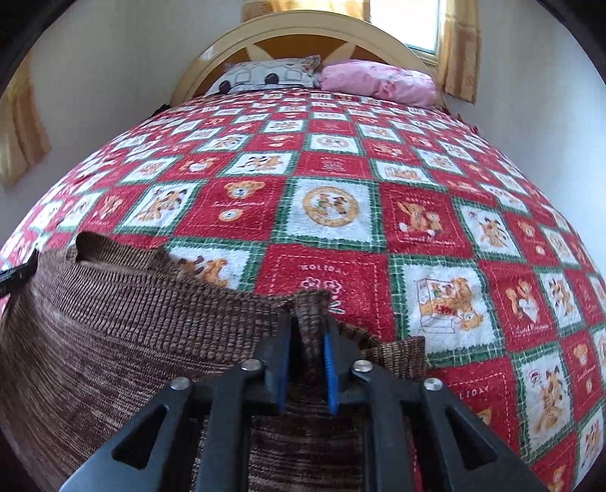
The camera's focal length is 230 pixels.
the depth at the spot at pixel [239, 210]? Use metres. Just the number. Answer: 0.200
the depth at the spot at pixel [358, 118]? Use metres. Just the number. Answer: 0.466
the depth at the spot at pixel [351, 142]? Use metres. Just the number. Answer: 0.337
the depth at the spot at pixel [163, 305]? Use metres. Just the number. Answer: 0.118
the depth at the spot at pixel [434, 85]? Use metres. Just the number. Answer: 0.737
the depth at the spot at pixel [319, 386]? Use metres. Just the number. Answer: 0.090
